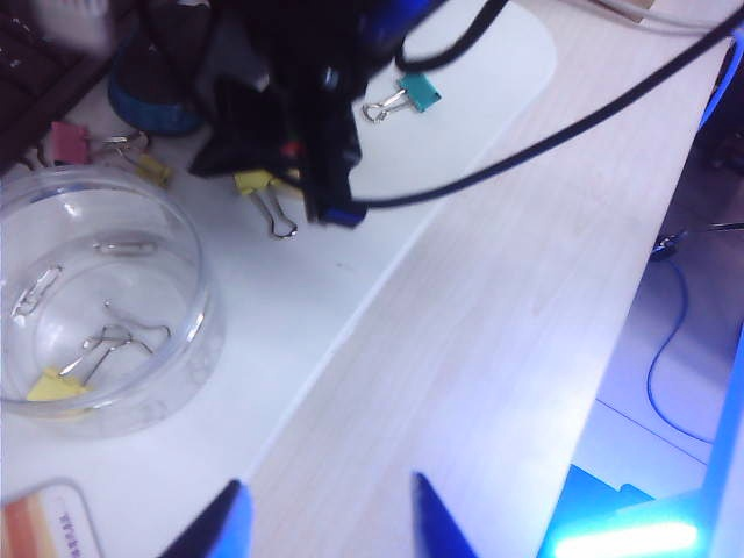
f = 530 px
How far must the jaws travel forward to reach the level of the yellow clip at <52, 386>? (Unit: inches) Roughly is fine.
about 4 inches

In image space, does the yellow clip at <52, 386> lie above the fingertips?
yes

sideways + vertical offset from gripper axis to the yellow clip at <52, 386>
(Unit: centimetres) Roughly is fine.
13 centimetres left, 7 centimetres down

